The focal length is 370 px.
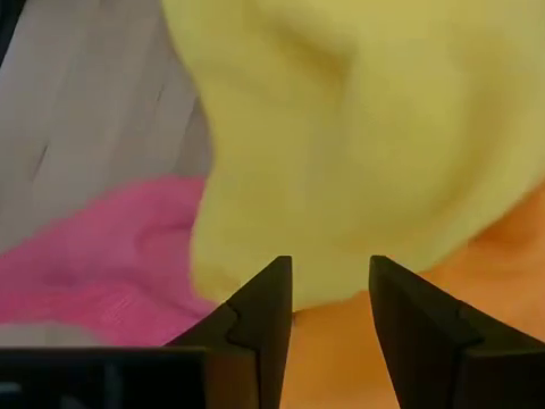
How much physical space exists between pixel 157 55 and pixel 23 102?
0.103 metres

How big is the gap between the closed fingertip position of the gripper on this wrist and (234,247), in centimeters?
10.9

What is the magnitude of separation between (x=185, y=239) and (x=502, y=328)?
0.638 feet

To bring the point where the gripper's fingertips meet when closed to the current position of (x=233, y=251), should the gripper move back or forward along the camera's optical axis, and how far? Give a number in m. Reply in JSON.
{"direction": "forward", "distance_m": 0.100}

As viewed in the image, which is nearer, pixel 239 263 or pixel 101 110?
pixel 239 263

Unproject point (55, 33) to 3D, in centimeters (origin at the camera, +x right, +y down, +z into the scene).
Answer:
(-15.4, -12.2, 27.5)

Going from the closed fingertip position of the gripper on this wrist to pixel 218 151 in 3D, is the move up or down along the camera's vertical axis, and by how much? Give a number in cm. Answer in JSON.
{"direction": "up", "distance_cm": 5.1}

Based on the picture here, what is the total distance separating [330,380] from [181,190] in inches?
5.48

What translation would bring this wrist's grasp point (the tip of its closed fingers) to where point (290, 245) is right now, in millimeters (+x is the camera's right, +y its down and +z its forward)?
(-9, 4, 94)

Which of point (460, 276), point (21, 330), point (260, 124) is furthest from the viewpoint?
point (21, 330)

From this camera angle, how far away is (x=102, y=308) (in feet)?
0.770

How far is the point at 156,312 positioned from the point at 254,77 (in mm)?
159

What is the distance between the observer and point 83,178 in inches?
10.25

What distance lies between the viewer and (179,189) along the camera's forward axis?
0.748ft

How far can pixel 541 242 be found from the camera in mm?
178

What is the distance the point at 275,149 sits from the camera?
22.2cm

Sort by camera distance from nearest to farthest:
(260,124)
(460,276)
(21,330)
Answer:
(460,276), (260,124), (21,330)

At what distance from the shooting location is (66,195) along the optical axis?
0.261 meters

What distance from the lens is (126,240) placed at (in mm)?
232

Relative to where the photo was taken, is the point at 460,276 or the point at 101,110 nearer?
the point at 460,276

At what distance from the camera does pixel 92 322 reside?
23.7 centimetres

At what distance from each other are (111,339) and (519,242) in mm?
244

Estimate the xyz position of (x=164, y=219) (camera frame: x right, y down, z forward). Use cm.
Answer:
(-6.5, 0.9, 23.0)

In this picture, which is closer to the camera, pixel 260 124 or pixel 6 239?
pixel 260 124

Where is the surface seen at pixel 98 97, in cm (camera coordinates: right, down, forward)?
(-12.0, -7.4, 26.4)

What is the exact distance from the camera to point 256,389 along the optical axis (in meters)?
0.059

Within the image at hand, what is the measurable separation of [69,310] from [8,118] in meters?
0.145
